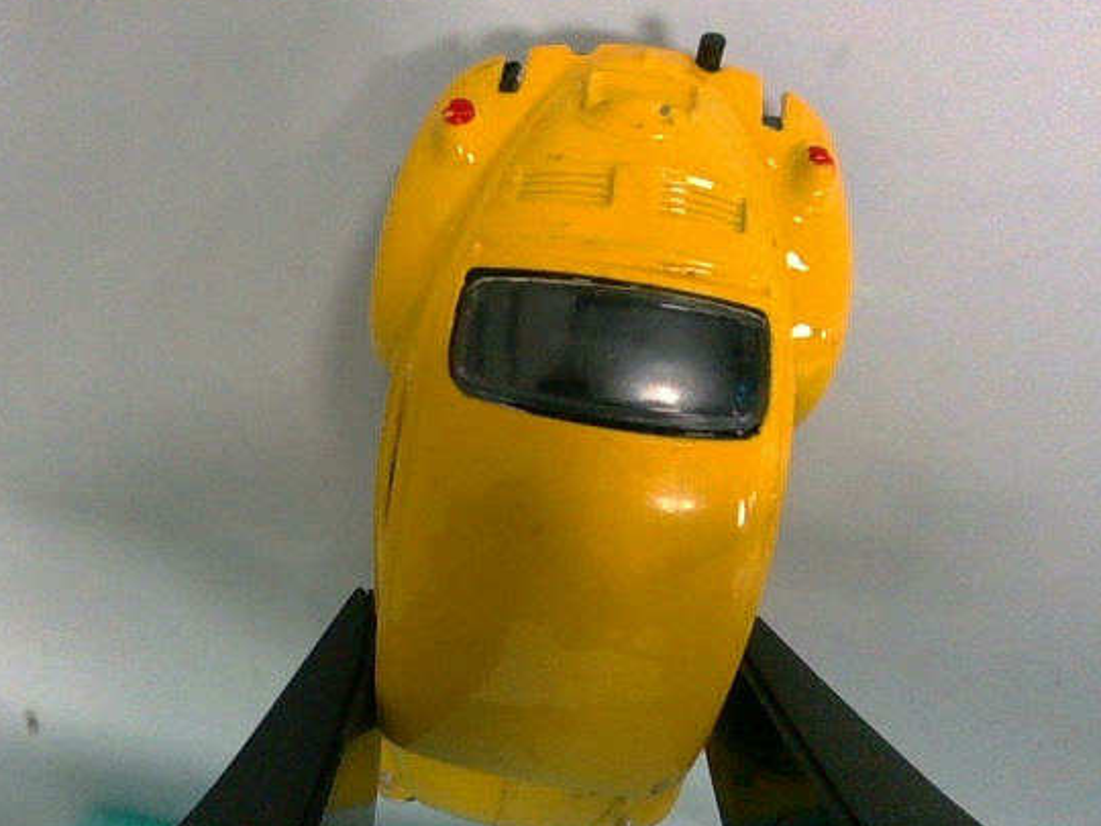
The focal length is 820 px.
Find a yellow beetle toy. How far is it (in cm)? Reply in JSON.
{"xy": [596, 449], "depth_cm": 6.7}
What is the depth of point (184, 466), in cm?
12.7
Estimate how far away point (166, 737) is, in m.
0.164
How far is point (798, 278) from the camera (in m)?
0.077
